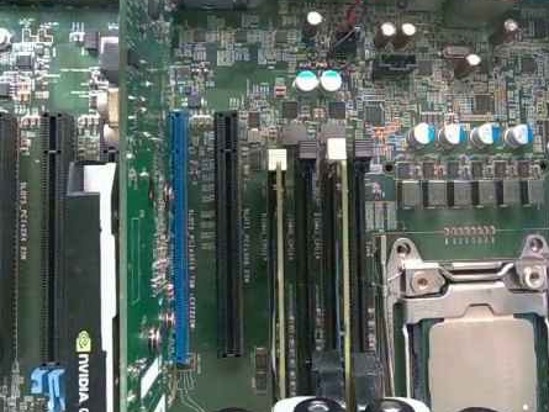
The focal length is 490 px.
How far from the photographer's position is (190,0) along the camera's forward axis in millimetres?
183

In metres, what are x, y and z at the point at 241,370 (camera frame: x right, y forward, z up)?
(-0.012, 0.188, -0.062)

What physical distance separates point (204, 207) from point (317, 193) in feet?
0.142

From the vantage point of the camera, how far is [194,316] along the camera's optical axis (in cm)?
18.7

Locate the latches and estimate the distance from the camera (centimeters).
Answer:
(336, 148), 17.1 centimeters

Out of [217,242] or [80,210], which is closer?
[80,210]

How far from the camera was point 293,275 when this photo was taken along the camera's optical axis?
186 mm

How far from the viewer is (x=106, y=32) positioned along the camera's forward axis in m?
0.189

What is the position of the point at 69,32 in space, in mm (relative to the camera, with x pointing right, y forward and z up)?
(-77, 188, 66)

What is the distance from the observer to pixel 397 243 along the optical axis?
0.622 feet

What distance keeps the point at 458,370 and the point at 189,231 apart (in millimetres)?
115

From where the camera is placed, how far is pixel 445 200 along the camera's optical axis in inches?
7.42

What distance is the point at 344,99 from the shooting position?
19.1 centimetres

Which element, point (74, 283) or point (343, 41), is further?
point (343, 41)

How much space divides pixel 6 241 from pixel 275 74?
0.115 metres

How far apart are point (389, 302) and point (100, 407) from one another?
0.111 meters

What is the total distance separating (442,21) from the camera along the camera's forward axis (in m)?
0.192

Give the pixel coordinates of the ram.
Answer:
(347, 291)
